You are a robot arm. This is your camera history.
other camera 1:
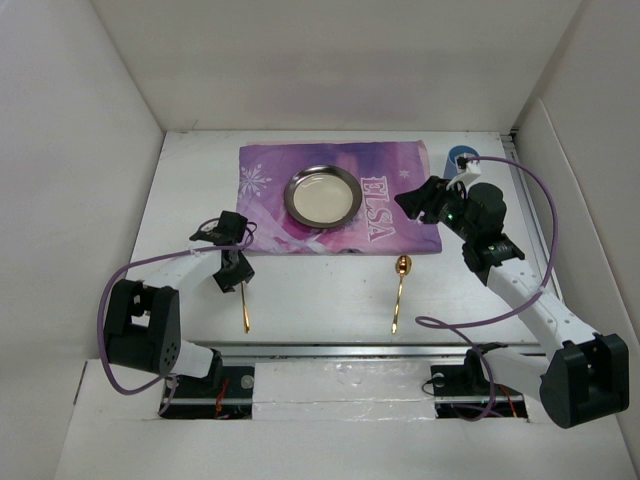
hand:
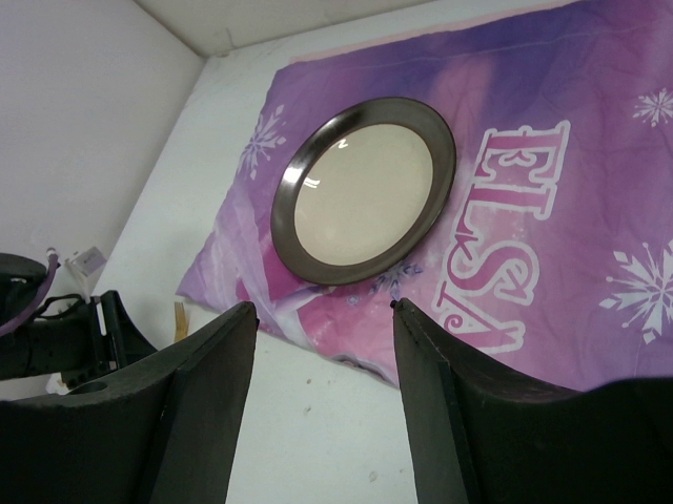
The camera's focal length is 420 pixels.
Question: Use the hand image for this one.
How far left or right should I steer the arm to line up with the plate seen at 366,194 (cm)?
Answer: 3.7 right

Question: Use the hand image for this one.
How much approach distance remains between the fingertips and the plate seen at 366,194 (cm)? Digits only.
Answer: 25.6

